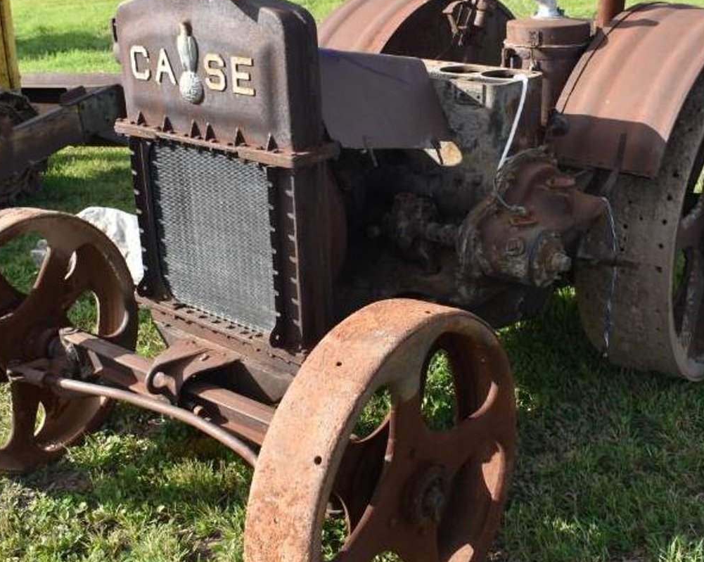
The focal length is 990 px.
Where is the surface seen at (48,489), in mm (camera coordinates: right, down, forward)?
(-935, 642, 3056)

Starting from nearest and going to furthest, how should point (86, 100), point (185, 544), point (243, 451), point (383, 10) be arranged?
point (243, 451), point (185, 544), point (383, 10), point (86, 100)

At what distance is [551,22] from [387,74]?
0.71m

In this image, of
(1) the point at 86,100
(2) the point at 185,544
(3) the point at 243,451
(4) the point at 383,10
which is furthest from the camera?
(1) the point at 86,100

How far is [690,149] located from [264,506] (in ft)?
5.88

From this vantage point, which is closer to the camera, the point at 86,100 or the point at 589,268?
the point at 589,268

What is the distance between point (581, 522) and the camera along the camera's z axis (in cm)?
279

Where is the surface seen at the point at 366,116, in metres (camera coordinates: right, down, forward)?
(0.04, -0.44, 2.65)

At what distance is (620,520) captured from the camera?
2778mm

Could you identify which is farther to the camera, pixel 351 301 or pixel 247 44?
pixel 351 301

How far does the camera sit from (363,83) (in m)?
2.70

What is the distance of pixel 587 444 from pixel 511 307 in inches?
21.2

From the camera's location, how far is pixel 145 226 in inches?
116

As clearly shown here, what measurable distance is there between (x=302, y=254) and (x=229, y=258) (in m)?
0.29

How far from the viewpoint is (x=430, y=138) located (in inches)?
109

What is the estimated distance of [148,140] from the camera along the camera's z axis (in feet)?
9.23

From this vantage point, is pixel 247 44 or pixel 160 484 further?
pixel 160 484

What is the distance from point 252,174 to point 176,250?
1.56 ft

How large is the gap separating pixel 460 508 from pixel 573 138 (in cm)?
117

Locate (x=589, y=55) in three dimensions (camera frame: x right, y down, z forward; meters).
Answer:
(0.75, -0.72, 3.13)

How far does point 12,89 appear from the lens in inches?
234

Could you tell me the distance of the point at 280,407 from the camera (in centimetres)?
210

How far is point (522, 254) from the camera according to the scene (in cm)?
267
